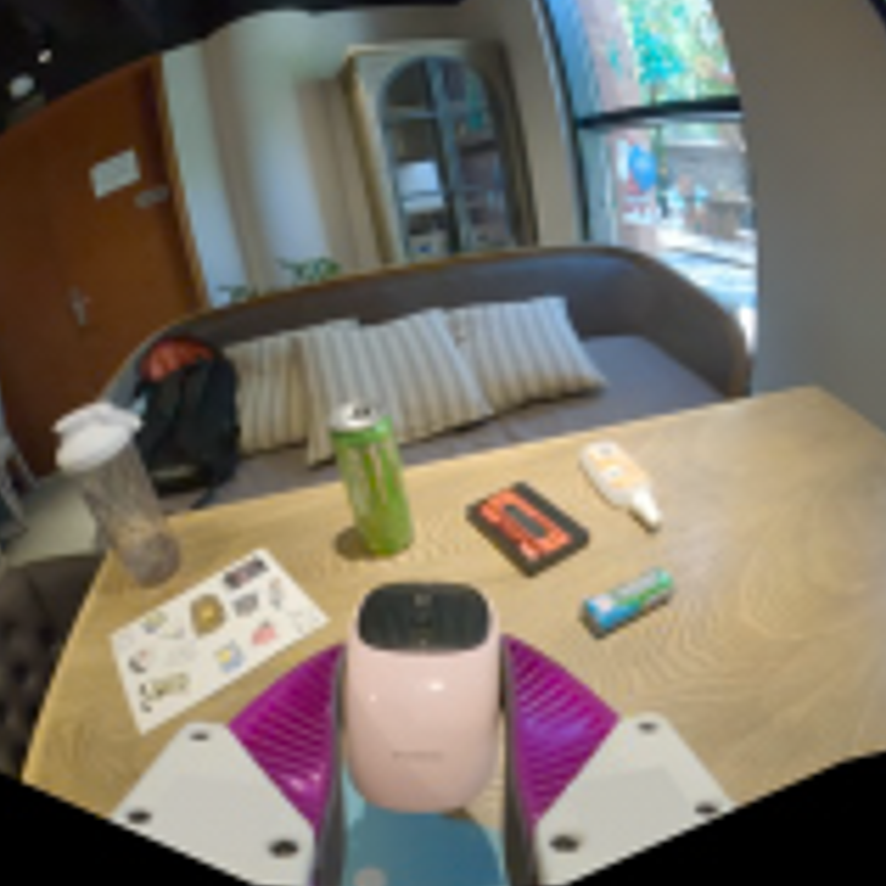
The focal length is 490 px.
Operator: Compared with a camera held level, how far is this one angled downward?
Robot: 29 degrees.
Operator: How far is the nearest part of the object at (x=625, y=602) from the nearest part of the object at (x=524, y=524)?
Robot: 6.8 cm.
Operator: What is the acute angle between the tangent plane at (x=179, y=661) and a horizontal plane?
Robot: 0 degrees.
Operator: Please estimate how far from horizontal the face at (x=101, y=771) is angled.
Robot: 0 degrees.
